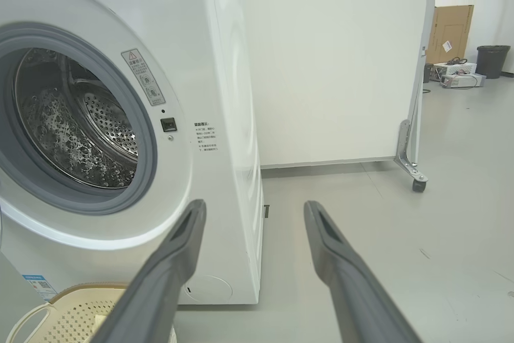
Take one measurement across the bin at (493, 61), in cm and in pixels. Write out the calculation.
Physical span ~ 23.2 cm
Edge pixels: (476, 61), (504, 62)
Apparent span = sqrt((504 - 476)**2 + (62 - 61)**2) = 28 px
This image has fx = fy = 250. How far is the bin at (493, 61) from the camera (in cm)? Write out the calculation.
Distance from the camera = focal length * physical span / apparent span = 250 * 23.2 / 28 = 207.1 cm
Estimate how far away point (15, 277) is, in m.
0.759
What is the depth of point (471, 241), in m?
0.673
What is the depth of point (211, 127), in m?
0.351
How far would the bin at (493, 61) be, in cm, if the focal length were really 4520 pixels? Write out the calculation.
Distance from the camera = focal length * physical span / apparent span = 4520 * 23.2 / 28 = 3745.1 cm
